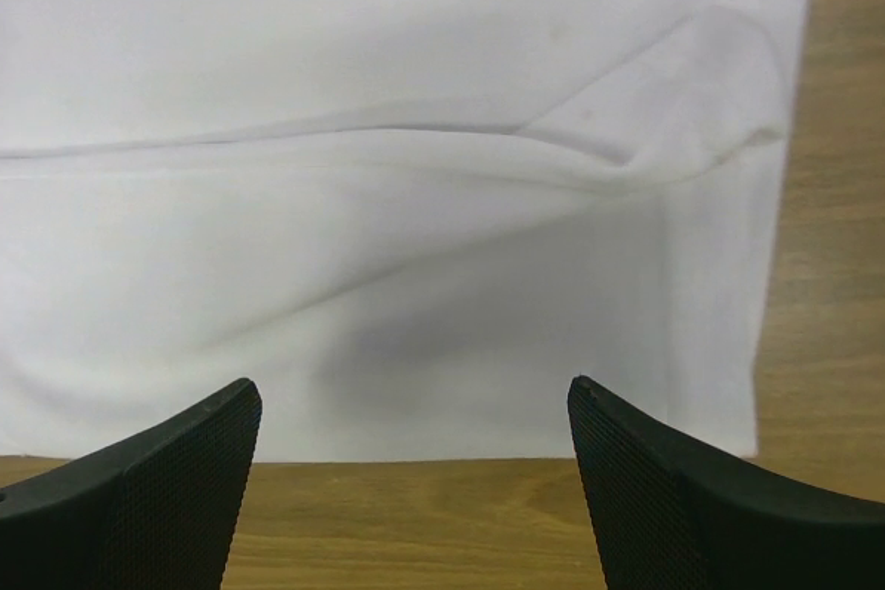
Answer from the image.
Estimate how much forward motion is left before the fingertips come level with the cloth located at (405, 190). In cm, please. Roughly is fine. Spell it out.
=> five centimetres
